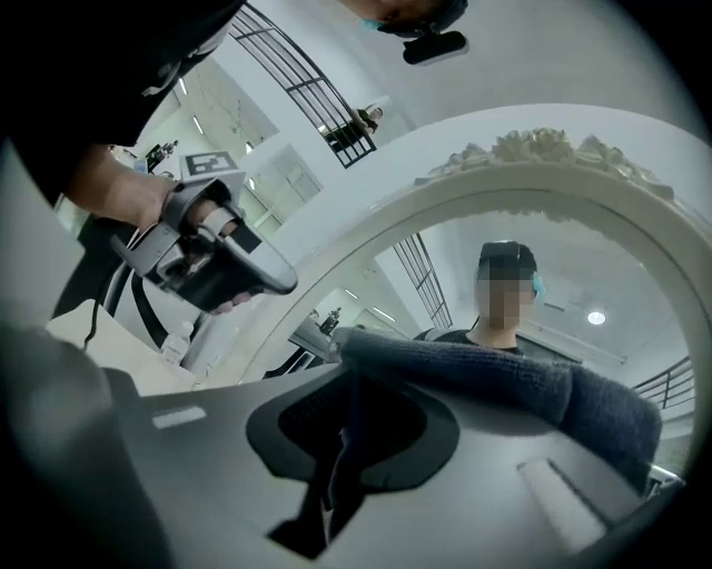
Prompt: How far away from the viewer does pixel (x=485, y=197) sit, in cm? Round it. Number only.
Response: 18

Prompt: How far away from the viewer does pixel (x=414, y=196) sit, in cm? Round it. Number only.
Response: 22

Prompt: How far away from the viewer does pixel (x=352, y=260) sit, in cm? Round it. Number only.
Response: 27

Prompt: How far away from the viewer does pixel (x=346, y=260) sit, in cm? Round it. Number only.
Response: 27

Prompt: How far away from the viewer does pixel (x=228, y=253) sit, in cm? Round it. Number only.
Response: 13

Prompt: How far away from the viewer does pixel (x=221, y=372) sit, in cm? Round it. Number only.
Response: 21

